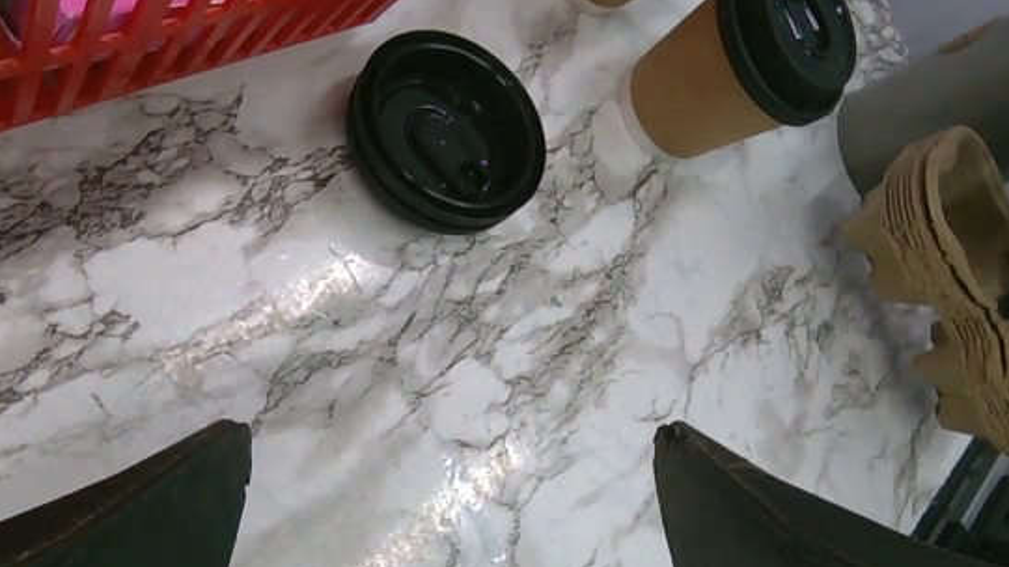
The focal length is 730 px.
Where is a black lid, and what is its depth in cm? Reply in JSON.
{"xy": [444, 125], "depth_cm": 33.2}
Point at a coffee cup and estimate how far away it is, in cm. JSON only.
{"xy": [763, 58], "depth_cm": 34.0}
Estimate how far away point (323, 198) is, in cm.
31.3
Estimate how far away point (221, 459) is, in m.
0.134
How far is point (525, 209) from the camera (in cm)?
37.2
